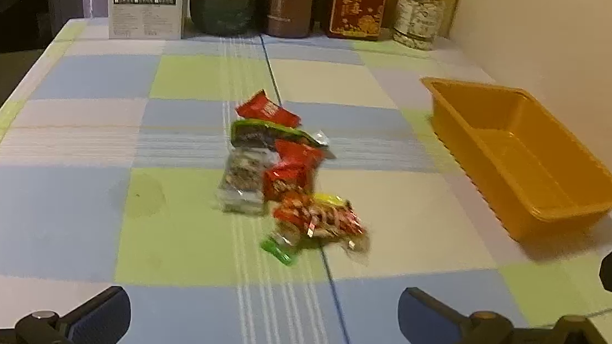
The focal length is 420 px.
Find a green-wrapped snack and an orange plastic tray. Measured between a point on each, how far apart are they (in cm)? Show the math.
Green-wrapped snack: pixel (246, 133), depth: about 45.2 cm
Orange plastic tray: pixel (541, 183), depth: about 47.0 cm
Difference across the image: about 39.8 cm
Depth difference = 47.0 - 45.2 = 1.8 cm
Straight-line distance = sqrt(difference across the image^2 + depth difference^2) = sqrt(39.8^2 + 1.8^2) = 39.8 cm
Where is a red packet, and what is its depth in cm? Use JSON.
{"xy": [259, 108], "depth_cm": 48.7}
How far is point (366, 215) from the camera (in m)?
0.399
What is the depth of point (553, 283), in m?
0.340
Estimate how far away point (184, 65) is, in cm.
61.1
